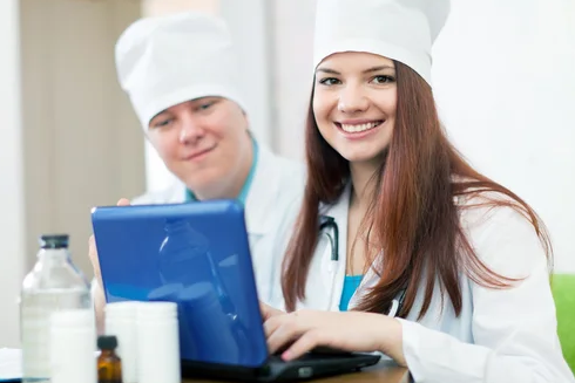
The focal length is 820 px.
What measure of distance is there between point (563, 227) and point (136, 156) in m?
2.13

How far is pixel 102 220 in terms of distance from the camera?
115cm

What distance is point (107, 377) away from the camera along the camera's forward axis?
106cm

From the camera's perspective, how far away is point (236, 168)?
233 centimetres

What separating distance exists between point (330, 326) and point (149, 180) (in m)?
2.69

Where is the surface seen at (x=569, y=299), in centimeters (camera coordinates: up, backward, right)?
(-23, -173, 59)

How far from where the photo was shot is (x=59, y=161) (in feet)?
11.6

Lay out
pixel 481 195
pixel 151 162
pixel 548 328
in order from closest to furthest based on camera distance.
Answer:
1. pixel 548 328
2. pixel 481 195
3. pixel 151 162

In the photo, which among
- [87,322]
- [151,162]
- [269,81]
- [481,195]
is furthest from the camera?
[151,162]

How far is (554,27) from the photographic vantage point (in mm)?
2189

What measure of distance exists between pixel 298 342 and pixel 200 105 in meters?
1.27

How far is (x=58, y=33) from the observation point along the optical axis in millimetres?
3562

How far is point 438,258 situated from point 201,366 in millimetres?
537

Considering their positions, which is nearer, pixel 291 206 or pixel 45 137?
pixel 291 206

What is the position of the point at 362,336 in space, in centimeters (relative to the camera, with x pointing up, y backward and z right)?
(-20, -115, 10)

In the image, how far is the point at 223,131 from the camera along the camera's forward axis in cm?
227

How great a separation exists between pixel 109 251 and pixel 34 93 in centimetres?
253

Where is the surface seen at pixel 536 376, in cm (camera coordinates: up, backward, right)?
(-27, -123, 37)

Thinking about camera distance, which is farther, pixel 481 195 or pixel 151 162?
pixel 151 162

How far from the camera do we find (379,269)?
1518mm

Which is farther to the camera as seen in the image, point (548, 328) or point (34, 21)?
point (34, 21)

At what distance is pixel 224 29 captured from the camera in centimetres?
233

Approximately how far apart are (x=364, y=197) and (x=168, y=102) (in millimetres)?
718
